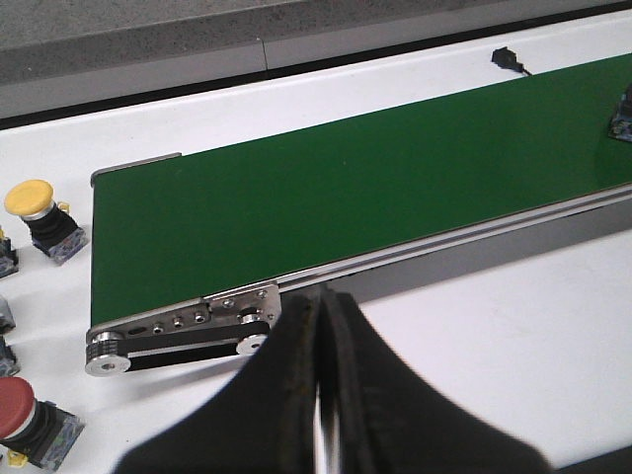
What is the depth value of the surface at column 594, row 86 (m)? A rough figure will do.
0.46 m
If I'm looking through this camera, how far away is the surface at column 94, row 120 (m)? A rough figure will do.
0.57 m
Quick check: how far is the surface at column 171, row 146 from the surface at column 339, row 99 (m)? A rough figure will do.
0.20 m
quick check: the surface at column 575, row 264 or the surface at column 339, row 99 closer to cam?
the surface at column 575, row 264
